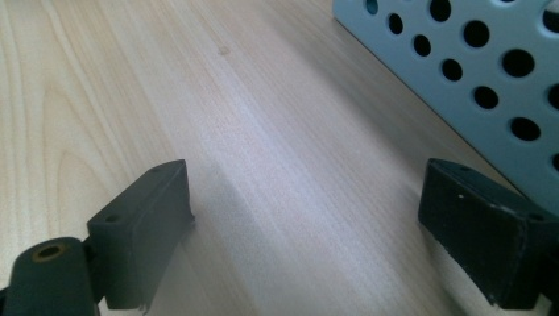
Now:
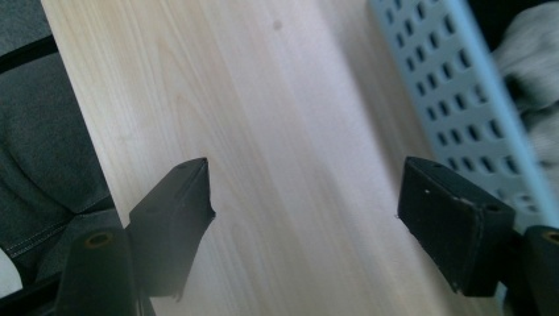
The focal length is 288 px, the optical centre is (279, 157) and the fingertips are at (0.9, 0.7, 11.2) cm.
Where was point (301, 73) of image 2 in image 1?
[262, 95]
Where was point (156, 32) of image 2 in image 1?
[46, 75]
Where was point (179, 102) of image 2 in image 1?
[65, 159]
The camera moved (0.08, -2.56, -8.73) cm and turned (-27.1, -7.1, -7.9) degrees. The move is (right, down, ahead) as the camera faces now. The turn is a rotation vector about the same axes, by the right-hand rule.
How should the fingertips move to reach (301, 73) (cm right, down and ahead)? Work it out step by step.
Match in image 1: (262, 95)
Lens distortion: small
Without the rotation = (262, 95) rotated by (27.1, 7.1, 7.9) degrees = (321, -78)
Parallax in y = -78 - 73 = -151 px
Pixels from centre = -78 - 157 = -235 px
Depth = (focal length * move down - pixels from centre * move ahead) / parallax = (288 * (-2.56) - (-235) * (-8.73)) / (-151) = (-737.28 - 2051.55) / (-151) = -2788.83 / (-151) = 18.5 cm
Right of the camera = (x - centre x) * depth / focal length = (301 - 279) * 18.5 / 288 = 1.4 cm
Down from the camera = (y - centre y) * depth / focal length = (73 - 157) * 18.5 / 288 = -5.4 cm
From the fingertips = (right, down, depth) - fingertips = (1.4, -5.4, 18.5) - (0.9, 0.7, 11.2) = (0.5, -6.1, 7.3) cm
Between the fingers? no
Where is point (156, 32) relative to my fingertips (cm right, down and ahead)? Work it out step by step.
Match in image 1: (46, 75)
Lens distortion: small
Without the rotation = (46, 75) rotated by (27.1, 7.1, 7.9) degrees = (63, -132)
Parallax in y = -132 - 32 = -164 px
Pixels from centre = -132 - 157 = -289 px
Depth = (focal length * move down - pixels from centre * move ahead) / parallax = (288 * (-2.56) - (-289) * (-8.73)) / (-164) = (-737.28 - 2522.97) / (-164) = -3260.25 / (-164) = 19.9 cm
Right of the camera ≈ -8.6 cm
Down from the camera ≈ -8.8 cm
From the fingertips = (right, down, depth) - fingertips = (-8.6, -8.8, 19.9) - (0.9, 0.7, 11.2) = (-9.5, -9.5, 8.7) cm
Between the fingers? no
